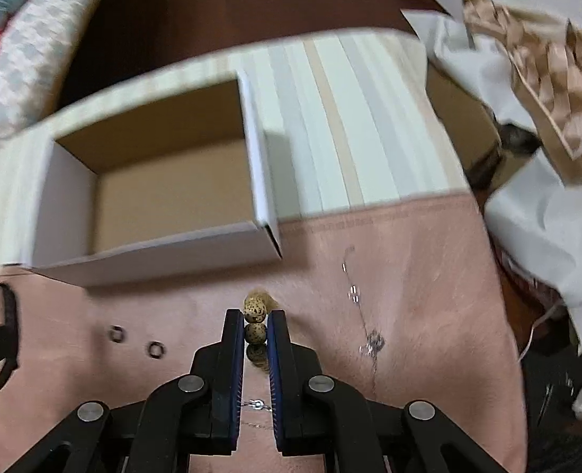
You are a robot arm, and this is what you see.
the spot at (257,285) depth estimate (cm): 24
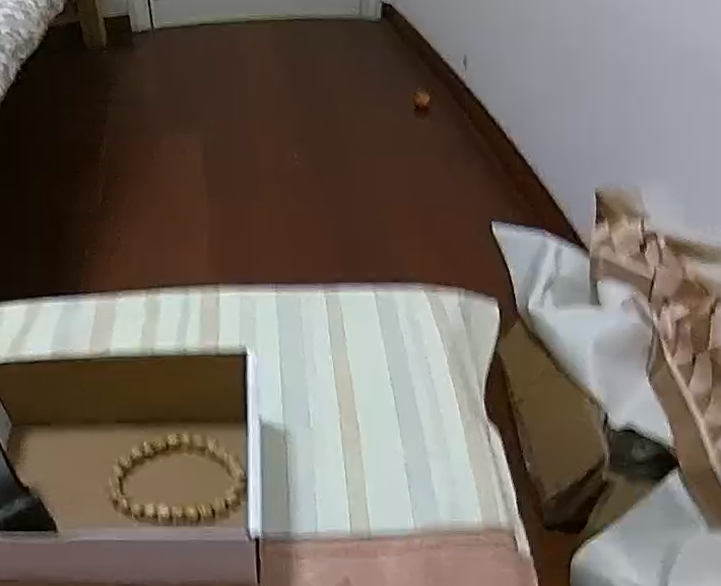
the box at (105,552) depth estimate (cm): 28
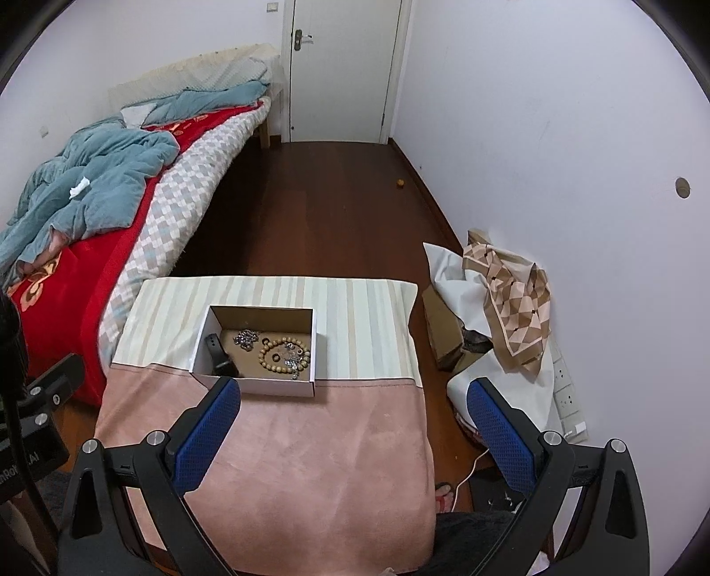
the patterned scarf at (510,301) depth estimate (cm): 75
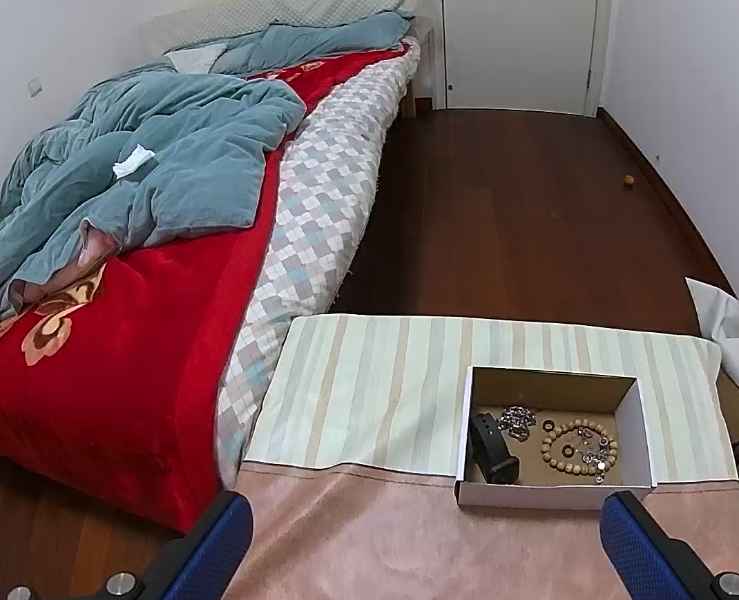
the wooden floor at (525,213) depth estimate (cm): 144
